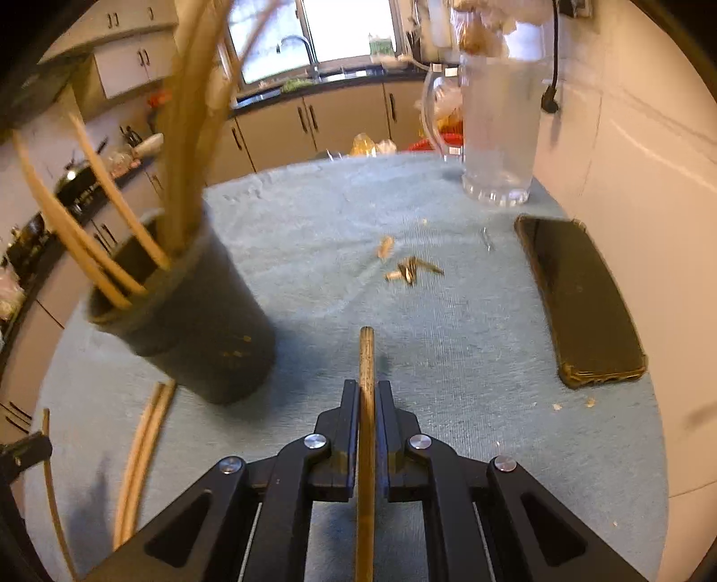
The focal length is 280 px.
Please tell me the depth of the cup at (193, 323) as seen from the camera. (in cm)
10.2 centimeters.
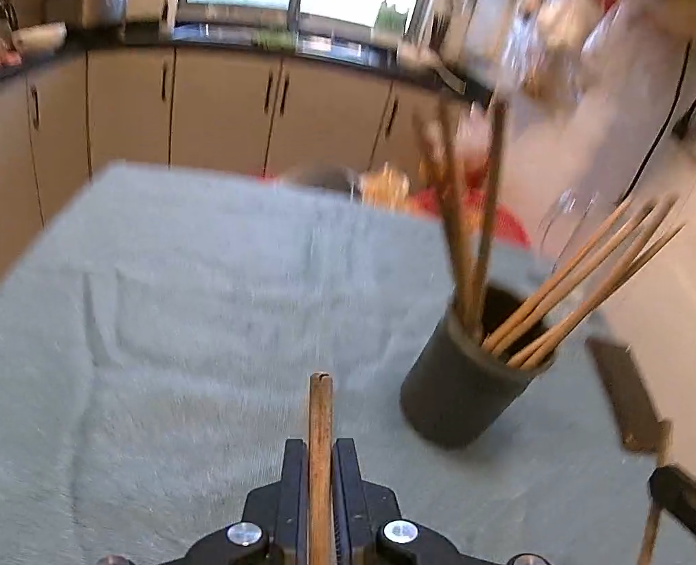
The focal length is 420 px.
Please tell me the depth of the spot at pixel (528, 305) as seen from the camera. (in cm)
27.5 centimeters.
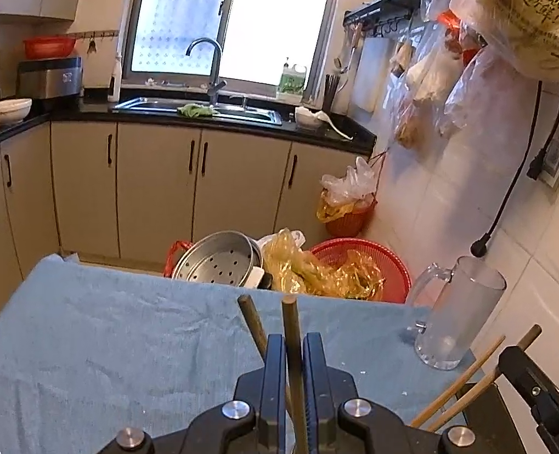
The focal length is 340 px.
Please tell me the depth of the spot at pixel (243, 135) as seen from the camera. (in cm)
131.9 centimeters.
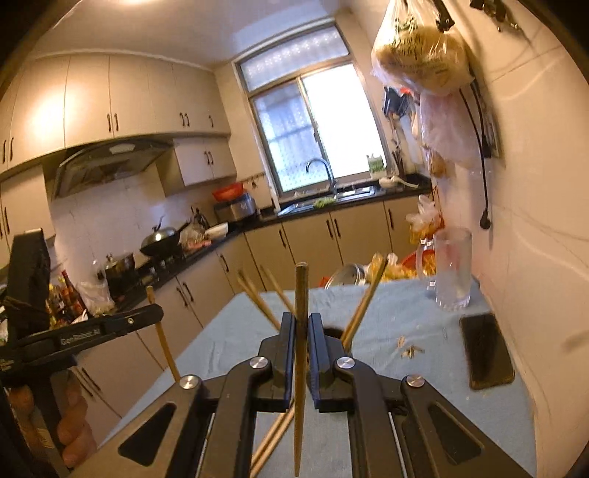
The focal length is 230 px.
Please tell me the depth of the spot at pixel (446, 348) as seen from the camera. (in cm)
30.0 centimeters.
